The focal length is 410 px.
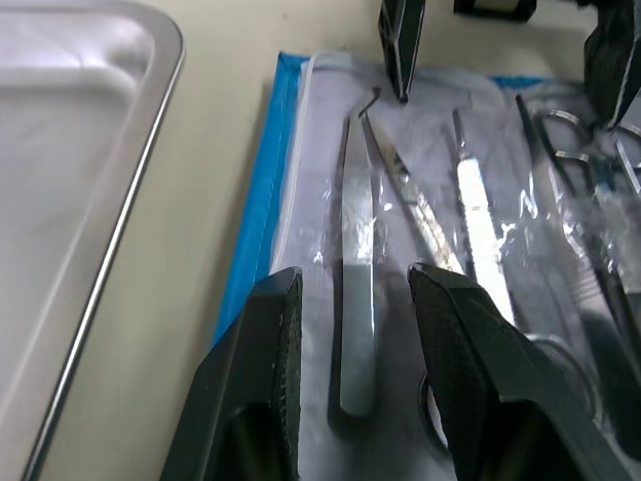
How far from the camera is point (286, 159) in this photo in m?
0.135

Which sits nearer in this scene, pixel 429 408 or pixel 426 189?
pixel 429 408

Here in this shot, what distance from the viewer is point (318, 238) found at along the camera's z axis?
0.391 ft

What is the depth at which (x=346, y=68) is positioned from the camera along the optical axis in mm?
159

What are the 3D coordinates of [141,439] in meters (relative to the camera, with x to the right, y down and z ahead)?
(-0.045, 0.050, 0.100)

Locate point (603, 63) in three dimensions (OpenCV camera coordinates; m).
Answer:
(0.106, -0.067, 0.150)

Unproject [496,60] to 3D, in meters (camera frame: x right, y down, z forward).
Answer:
(0.080, -0.081, 0.181)

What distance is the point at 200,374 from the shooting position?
6.4 cm

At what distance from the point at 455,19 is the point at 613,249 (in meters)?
0.141

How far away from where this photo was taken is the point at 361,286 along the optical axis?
4.35 inches

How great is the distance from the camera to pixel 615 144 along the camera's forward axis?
0.469ft

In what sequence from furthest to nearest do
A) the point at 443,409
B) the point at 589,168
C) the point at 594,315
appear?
the point at 589,168 → the point at 594,315 → the point at 443,409

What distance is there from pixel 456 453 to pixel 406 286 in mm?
48

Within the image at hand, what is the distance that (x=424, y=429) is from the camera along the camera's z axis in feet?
0.302

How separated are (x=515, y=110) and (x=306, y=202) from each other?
92 millimetres

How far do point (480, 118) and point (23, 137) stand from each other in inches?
7.10

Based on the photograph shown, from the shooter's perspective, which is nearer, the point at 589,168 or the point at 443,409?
the point at 443,409

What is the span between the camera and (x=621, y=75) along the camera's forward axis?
0.456 feet

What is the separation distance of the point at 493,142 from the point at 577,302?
2.48 inches

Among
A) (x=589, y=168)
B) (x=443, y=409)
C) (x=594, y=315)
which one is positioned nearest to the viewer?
(x=443, y=409)

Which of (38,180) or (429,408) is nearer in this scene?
(429,408)

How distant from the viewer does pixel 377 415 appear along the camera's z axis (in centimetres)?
9.4

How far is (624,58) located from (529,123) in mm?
36
